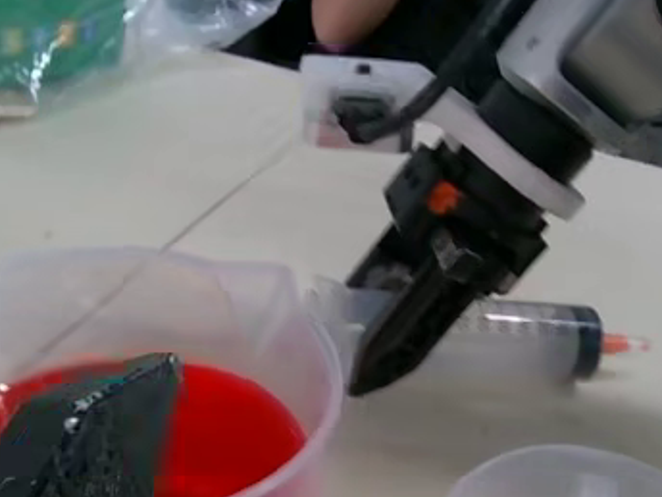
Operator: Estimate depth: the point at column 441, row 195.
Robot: From the viewpoint of this photo, the point at column 441, row 195 is 11.1 inches away.
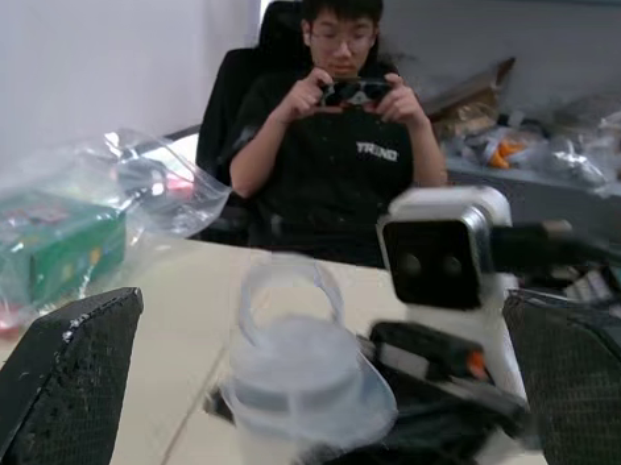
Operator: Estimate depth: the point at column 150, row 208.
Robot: From the viewpoint of this photo, the point at column 150, row 208 is 26.2 inches away.
